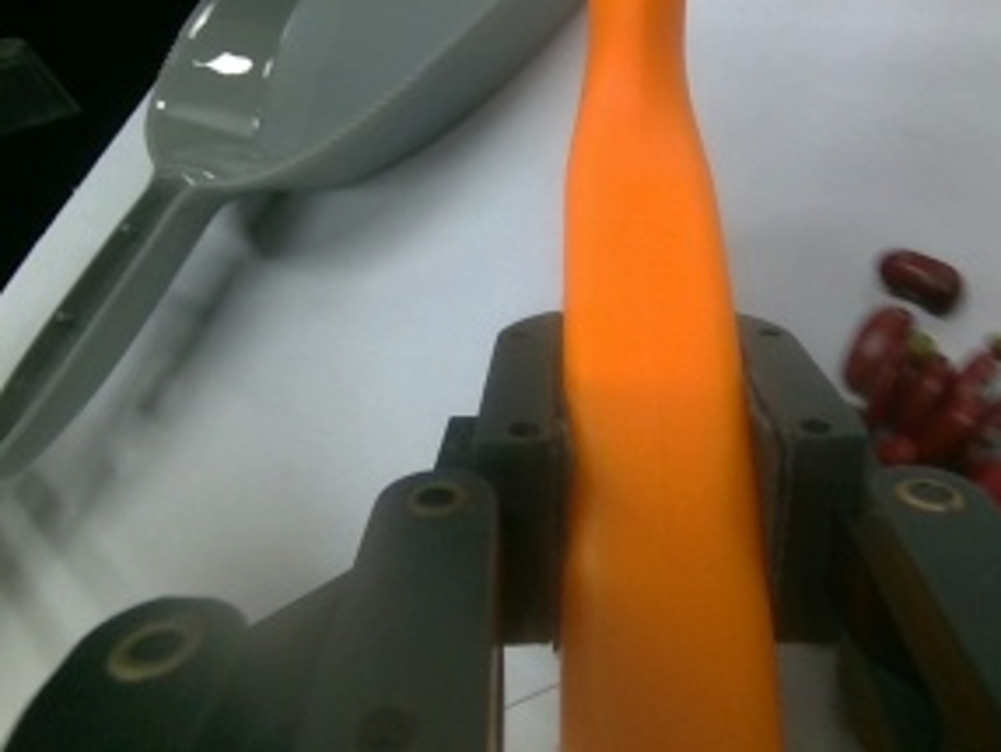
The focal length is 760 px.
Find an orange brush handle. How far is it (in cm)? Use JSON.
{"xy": [670, 641], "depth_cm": 7.1}
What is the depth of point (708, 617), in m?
0.072
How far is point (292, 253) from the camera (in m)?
0.253
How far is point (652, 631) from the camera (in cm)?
7.1
